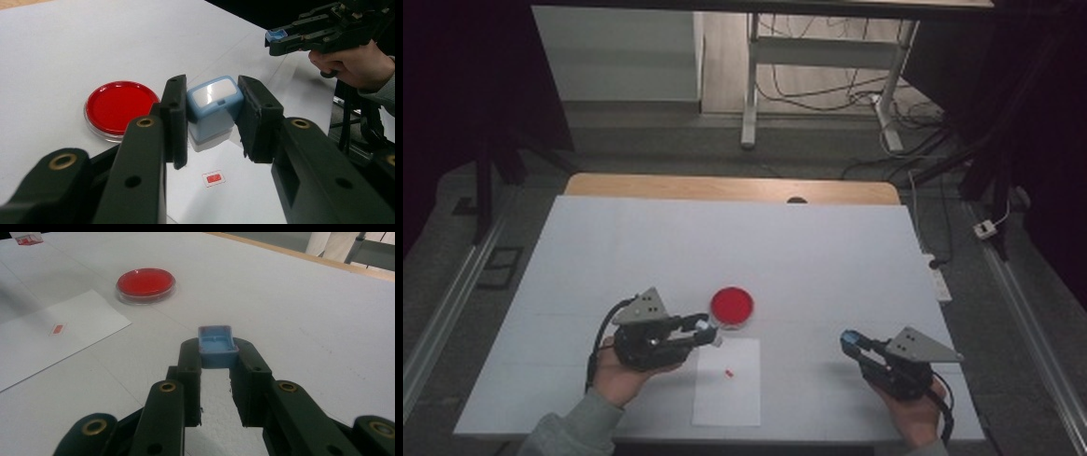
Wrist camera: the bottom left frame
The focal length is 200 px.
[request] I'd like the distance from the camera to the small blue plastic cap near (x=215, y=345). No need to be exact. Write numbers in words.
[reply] Ninety-seven millimetres
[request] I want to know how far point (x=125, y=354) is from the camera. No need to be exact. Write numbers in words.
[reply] One hundred ninety-six millimetres
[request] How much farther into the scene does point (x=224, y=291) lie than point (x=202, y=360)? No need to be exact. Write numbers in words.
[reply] One hundred ninety-seven millimetres
